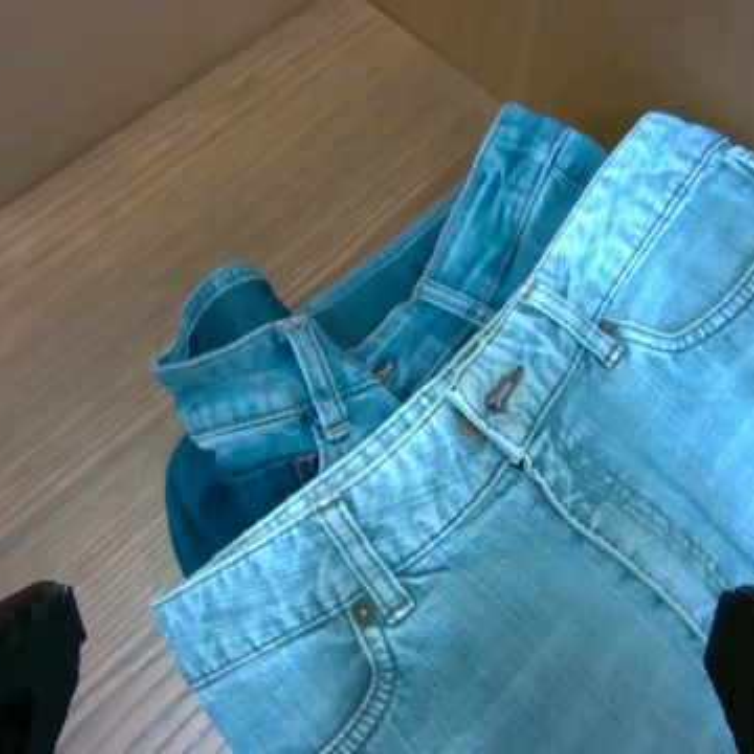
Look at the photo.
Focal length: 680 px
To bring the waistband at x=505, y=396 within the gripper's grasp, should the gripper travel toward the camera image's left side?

no

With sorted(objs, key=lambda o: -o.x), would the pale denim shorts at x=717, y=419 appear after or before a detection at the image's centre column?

before

